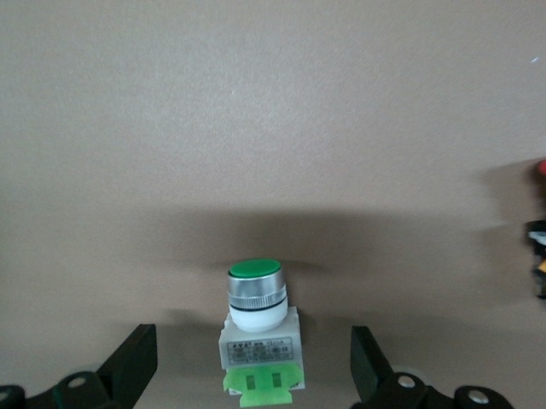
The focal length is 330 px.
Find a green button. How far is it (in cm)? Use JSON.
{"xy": [251, 268], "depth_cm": 15.8}
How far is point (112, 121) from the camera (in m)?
0.162
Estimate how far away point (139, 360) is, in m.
0.131
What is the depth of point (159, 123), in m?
0.162
